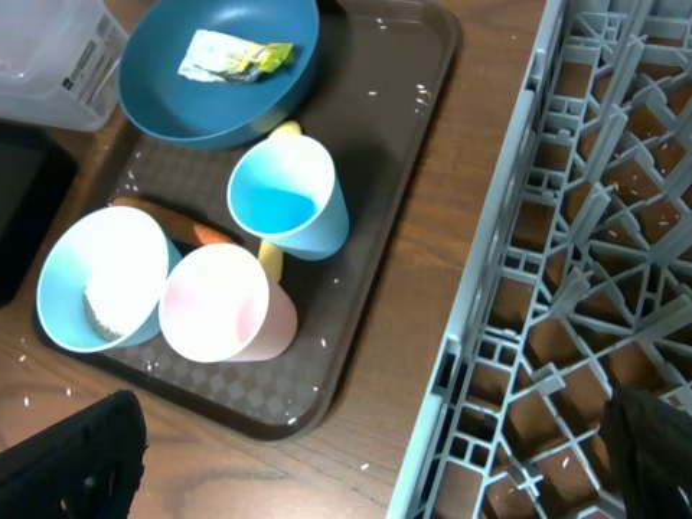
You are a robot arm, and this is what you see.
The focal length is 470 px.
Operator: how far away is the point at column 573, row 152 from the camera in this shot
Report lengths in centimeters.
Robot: It's 34.5 centimetres away.
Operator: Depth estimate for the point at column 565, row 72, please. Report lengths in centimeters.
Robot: It's roughly 37.9 centimetres from the lens.
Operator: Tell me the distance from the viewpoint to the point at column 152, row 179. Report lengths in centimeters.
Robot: Roughly 45.7 centimetres from the viewpoint.
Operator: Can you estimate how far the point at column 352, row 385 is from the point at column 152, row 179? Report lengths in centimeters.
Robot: Roughly 27.9 centimetres.
